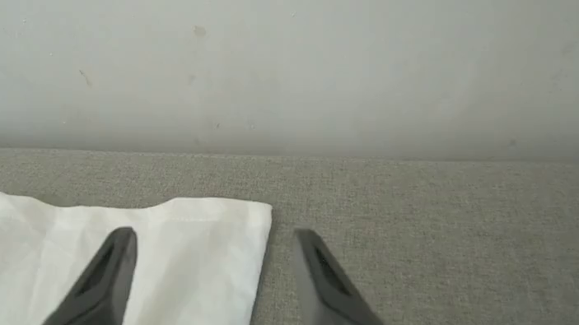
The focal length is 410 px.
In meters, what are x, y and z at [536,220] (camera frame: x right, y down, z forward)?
(0.148, 0.036, 0.272)

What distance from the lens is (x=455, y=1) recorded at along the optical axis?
0.976 feet

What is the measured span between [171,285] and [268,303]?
57mm

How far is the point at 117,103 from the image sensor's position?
15.19 inches

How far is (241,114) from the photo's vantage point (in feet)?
1.28

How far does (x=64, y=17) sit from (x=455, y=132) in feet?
1.15

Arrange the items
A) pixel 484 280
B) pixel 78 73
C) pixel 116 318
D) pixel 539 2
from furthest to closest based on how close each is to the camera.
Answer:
pixel 78 73 → pixel 539 2 → pixel 484 280 → pixel 116 318

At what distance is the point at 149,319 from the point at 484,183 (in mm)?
232

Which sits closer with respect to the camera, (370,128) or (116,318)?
(116,318)

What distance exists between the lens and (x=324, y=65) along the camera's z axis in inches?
13.46

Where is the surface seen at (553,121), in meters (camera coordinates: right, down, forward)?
(0.215, -0.033, 0.376)

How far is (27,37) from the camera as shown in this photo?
12.92 inches

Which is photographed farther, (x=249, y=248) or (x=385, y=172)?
(x=385, y=172)

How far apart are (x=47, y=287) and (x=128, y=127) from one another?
0.721ft

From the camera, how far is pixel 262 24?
1.031 feet

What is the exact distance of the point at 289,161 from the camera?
0.32 m

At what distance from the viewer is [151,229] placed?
258 mm

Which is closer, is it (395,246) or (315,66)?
(395,246)

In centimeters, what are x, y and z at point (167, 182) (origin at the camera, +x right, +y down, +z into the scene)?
(-9.3, 1.5, 30.1)

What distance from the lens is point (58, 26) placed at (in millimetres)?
319

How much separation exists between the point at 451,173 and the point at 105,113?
320mm

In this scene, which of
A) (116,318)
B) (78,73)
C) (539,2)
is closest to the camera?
(116,318)

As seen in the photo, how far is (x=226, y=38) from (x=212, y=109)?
80 mm
